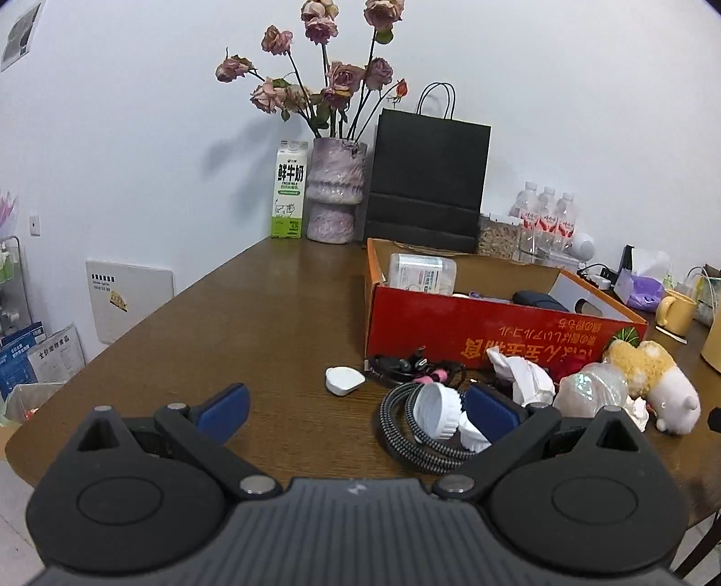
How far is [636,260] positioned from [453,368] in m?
0.738

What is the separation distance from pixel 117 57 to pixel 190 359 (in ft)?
3.885

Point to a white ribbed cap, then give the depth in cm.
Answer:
(435, 410), 20.3 cm

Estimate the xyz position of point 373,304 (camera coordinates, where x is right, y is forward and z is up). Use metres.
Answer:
(0.011, 0.286, -0.010)

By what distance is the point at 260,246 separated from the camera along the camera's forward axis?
68.5cm

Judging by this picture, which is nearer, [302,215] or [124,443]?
[124,443]

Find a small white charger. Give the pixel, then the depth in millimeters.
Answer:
(343, 379), 257 millimeters

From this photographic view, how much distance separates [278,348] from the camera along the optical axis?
1.035 feet

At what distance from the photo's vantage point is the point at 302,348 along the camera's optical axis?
32.1 centimetres

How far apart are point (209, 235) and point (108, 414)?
36.62 inches

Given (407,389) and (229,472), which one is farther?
(407,389)

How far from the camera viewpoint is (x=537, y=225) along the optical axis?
784 mm

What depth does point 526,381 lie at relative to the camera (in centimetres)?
25.1

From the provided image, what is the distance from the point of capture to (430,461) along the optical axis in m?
0.185

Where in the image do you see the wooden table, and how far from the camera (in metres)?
(270, 316), 0.378 metres

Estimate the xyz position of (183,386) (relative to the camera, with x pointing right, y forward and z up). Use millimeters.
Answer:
(-141, 237, -73)

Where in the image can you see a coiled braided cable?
[398, 439]

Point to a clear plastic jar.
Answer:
[422,272]

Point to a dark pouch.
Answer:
(538, 299)

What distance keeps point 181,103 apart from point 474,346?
99.9 centimetres

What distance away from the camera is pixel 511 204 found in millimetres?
827

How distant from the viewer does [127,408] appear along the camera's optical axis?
19.7 centimetres

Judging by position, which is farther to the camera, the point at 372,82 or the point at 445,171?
the point at 445,171
